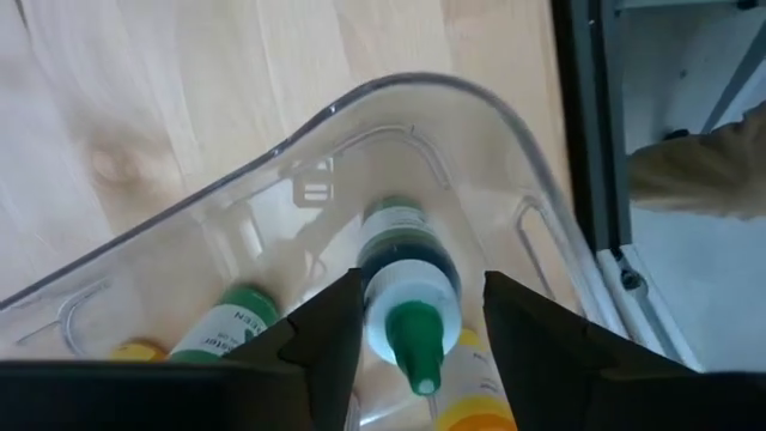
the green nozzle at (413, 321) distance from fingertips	2 centimetres
